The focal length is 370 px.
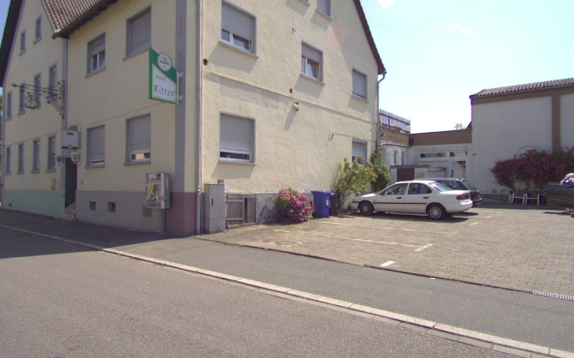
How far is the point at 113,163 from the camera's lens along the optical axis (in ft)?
42.5

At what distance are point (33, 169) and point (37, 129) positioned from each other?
2112mm

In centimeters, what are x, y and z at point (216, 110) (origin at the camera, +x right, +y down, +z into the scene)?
(-219, -207, 1120)

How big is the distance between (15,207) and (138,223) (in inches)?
552

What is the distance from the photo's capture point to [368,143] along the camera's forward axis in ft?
64.2

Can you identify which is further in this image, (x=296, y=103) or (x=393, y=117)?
(x=393, y=117)

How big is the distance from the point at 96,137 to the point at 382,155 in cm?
1501

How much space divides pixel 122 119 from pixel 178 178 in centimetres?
398

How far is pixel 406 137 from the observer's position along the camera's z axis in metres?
23.8

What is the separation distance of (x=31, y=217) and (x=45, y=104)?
18.1 feet

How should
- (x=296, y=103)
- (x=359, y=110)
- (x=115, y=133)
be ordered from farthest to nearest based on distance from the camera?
(x=359, y=110) → (x=296, y=103) → (x=115, y=133)

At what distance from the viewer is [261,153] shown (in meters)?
12.9

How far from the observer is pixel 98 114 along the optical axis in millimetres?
13791

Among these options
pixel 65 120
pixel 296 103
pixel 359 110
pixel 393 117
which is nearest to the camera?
pixel 296 103

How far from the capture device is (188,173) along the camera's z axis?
1035cm

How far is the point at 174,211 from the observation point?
10.5 m

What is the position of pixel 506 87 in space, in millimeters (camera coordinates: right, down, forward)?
(14642, -5981, 26010)

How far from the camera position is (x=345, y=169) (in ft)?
53.6

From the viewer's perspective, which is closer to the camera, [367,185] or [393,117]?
[367,185]

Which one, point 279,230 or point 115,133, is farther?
point 115,133

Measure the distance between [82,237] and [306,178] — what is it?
844cm

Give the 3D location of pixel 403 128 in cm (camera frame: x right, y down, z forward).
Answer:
(718, -308, 2358)

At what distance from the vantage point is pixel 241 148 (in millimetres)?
12269
